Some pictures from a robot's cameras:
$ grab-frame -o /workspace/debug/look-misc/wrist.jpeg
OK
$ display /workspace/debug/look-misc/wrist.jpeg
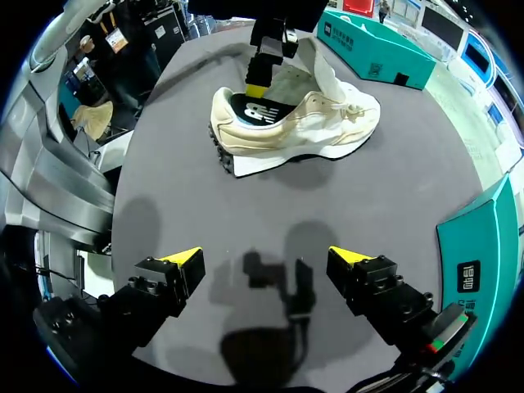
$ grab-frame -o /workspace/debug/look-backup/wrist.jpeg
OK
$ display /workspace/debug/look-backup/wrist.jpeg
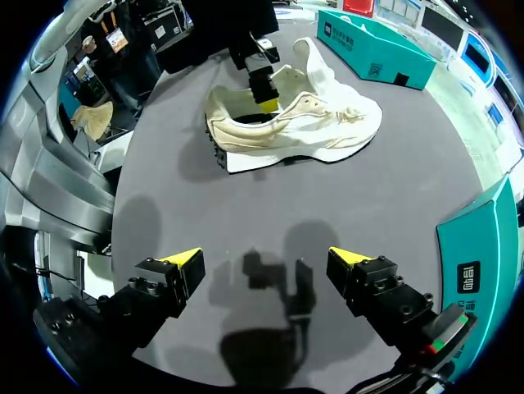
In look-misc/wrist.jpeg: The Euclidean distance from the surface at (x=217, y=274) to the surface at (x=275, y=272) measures 78 millimeters.
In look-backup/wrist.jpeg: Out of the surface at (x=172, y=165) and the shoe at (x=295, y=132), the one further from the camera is the surface at (x=172, y=165).
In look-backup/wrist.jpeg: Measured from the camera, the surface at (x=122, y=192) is 272 millimeters away.
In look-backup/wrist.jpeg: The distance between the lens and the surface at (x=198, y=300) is 193 millimeters.
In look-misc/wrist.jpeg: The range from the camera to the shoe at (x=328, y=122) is 210 millimeters.
